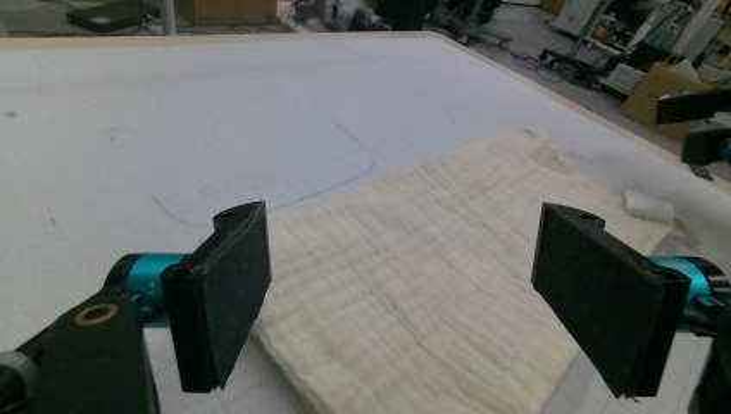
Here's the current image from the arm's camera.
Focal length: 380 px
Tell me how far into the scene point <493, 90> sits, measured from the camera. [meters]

Somewhere near 0.46 meters.

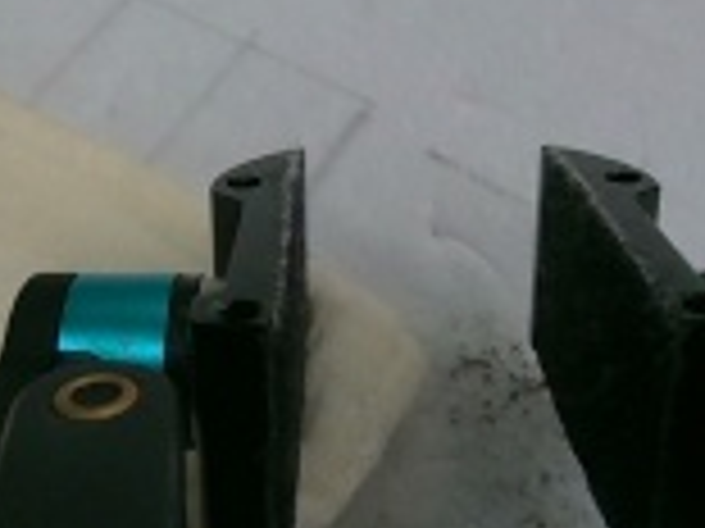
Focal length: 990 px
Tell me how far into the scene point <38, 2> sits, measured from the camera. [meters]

Somewhere near 0.14 meters.

